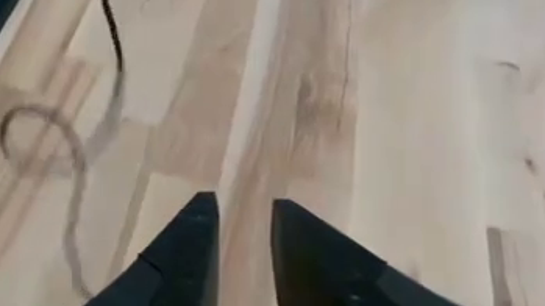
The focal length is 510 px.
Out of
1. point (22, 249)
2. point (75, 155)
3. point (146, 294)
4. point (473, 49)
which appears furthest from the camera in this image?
point (473, 49)

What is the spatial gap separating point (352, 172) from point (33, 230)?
0.209m

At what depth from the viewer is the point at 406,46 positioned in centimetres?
42.9

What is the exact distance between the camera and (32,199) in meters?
0.293

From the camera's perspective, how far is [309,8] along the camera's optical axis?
0.429 meters

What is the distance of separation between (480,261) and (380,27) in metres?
0.199

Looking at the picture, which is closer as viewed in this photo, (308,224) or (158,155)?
(308,224)

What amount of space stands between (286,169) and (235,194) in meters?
0.041

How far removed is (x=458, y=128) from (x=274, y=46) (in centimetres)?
15.0

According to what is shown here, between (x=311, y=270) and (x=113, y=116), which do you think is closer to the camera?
(x=311, y=270)

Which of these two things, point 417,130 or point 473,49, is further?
point 473,49

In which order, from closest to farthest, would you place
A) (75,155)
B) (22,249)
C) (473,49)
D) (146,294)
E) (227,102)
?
1. (146,294)
2. (22,249)
3. (75,155)
4. (227,102)
5. (473,49)

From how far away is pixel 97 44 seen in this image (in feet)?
1.188

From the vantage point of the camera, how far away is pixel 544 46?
0.463m

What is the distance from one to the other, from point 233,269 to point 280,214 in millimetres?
210

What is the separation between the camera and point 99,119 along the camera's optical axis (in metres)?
0.331

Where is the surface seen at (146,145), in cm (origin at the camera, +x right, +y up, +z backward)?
(-8.5, 0.5, -32.9)

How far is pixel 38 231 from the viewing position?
0.284 meters

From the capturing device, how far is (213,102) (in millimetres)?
359

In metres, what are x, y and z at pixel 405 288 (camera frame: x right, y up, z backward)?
(0.017, -0.018, -0.072)

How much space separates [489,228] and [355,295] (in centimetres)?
31.8

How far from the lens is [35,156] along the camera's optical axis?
0.307 m

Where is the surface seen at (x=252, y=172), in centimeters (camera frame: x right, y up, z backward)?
(-1.5, -1.3, -33.8)
